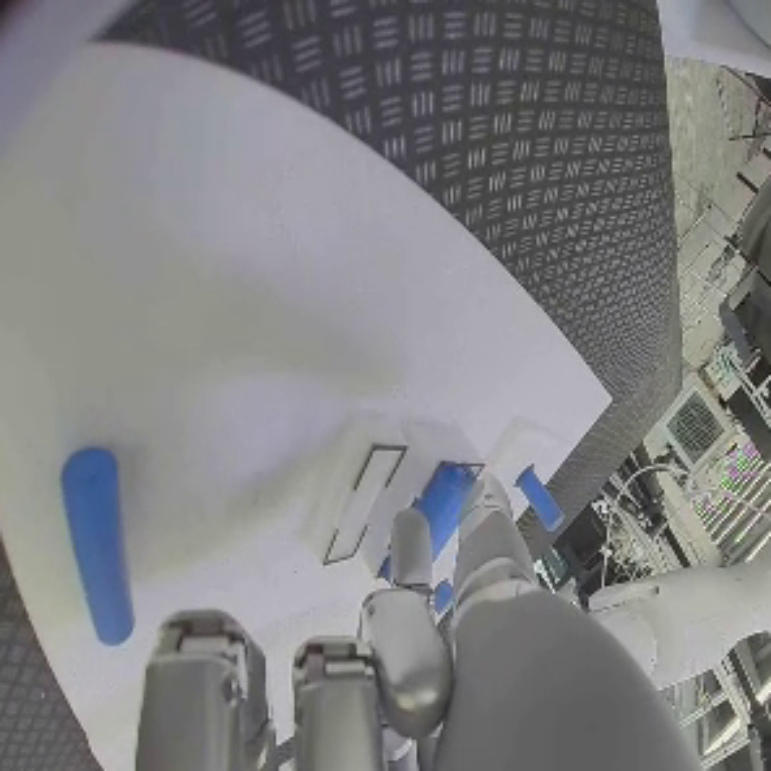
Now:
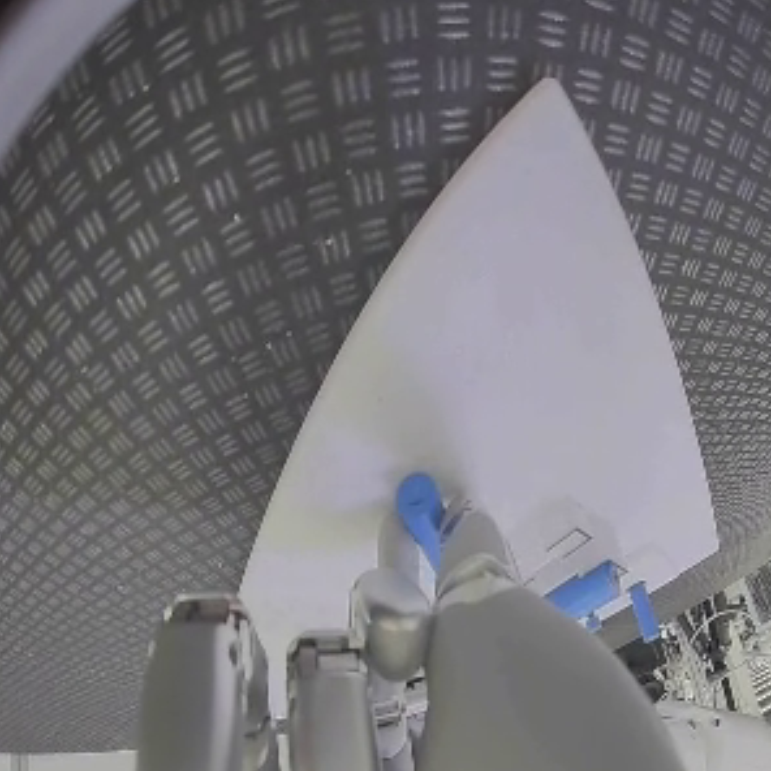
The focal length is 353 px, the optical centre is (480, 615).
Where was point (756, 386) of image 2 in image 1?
[570, 194]
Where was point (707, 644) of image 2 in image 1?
[639, 502]
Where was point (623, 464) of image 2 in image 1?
[425, 353]
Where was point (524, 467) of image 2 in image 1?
[291, 418]
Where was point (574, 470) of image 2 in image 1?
[359, 389]
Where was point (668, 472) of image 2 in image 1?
[494, 338]
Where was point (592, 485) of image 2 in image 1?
[396, 394]
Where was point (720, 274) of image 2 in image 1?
[439, 70]
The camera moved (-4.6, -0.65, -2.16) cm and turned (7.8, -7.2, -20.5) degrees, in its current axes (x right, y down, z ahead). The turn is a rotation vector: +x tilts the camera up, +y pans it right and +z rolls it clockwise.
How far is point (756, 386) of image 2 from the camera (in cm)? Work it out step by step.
Same point in image 1: (570, 194)
Lens distortion: too large to triangulate
Depth: about 12.9 cm
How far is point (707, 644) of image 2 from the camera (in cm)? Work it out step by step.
Same point in image 1: (639, 502)
Lens distortion: too large to triangulate
Depth: about 70.8 cm
